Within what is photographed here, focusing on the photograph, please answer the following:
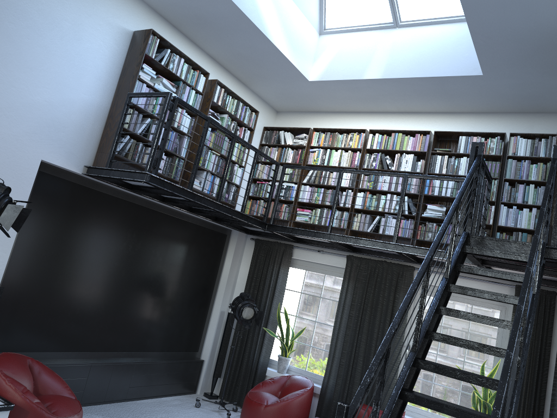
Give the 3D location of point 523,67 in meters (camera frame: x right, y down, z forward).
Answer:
(2.57, -1.28, 5.06)

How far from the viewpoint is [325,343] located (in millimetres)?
6670

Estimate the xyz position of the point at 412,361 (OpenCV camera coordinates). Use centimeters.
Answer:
(80, 102, 288)

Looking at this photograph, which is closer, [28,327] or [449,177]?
[28,327]

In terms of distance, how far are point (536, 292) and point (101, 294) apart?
14.5 feet

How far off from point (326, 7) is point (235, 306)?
415 cm

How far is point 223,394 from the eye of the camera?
6305 millimetres

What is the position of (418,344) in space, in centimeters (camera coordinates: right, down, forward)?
(85, 94, 294)

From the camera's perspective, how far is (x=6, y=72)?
4296 millimetres

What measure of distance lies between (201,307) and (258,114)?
9.63 ft

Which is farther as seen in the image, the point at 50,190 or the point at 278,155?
the point at 278,155

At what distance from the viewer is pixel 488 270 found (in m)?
3.55

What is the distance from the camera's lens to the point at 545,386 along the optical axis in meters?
5.12

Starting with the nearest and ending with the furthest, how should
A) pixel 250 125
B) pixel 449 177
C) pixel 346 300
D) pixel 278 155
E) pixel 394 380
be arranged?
1. pixel 449 177
2. pixel 394 380
3. pixel 346 300
4. pixel 250 125
5. pixel 278 155

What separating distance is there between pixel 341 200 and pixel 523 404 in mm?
3187

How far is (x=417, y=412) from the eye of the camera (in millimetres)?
5826

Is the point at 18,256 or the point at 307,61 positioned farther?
the point at 307,61

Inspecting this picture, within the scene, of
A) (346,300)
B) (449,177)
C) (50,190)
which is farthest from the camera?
(346,300)

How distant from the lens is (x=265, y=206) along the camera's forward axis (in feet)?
24.0

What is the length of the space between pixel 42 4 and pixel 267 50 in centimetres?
255

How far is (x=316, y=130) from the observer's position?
7314 mm

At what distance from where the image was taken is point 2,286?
4.56 meters

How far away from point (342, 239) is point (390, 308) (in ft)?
3.71
